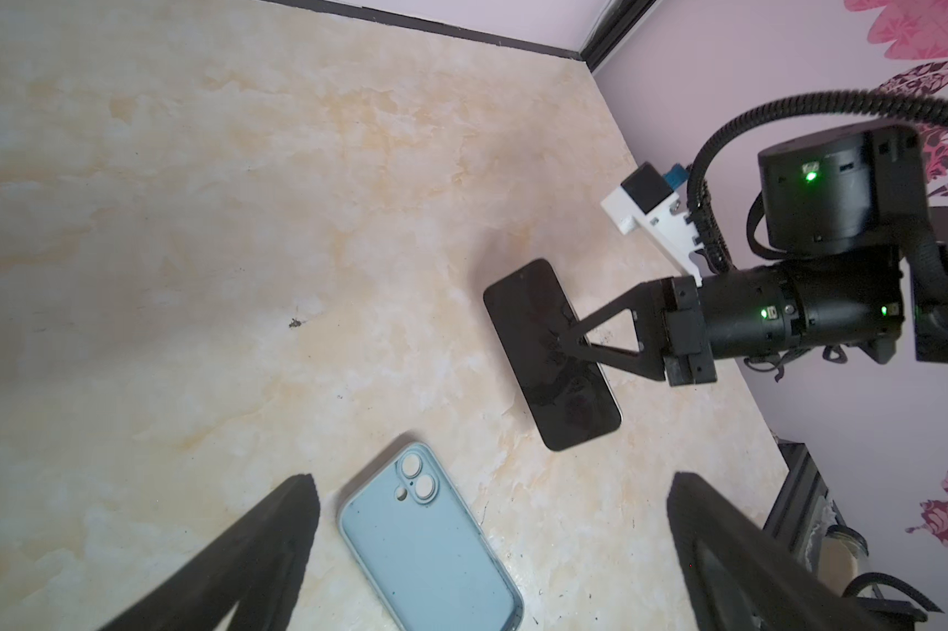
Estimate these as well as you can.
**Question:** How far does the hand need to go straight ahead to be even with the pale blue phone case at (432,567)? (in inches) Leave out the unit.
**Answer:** 3.5

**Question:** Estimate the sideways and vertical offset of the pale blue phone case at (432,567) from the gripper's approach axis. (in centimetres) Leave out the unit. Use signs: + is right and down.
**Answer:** -4.1, 19.7

